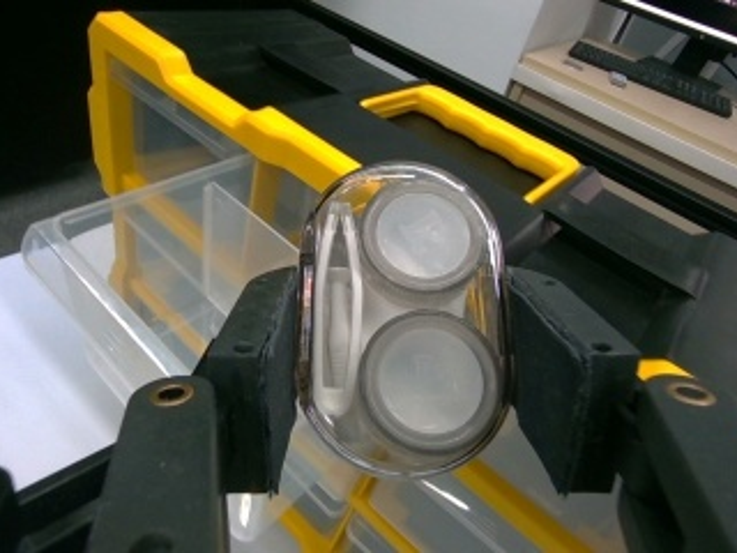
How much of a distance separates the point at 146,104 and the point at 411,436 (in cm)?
26.5

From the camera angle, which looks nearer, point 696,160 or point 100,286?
point 100,286

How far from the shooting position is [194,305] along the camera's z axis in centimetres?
25.8

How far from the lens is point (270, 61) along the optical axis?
287 mm

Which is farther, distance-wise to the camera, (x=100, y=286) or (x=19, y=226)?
(x=19, y=226)

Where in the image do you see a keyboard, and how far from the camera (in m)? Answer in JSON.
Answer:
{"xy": [655, 74], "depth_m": 1.328}

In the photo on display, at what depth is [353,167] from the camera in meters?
0.208

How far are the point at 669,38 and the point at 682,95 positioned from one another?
509 mm

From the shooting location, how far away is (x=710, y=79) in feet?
4.701

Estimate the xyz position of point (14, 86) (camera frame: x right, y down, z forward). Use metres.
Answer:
(-0.850, -0.457, 1.177)

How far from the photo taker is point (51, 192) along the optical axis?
4.682 ft

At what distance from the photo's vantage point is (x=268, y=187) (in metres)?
0.246

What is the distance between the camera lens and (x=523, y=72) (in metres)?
1.210

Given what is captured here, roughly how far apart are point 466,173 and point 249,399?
0.611 ft

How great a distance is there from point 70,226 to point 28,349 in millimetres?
355

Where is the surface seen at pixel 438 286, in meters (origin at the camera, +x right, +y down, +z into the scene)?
(0.012, 0.002, 0.088)

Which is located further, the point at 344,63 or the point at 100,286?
the point at 344,63

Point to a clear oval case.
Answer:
[404, 312]

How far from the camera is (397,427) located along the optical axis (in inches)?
3.32
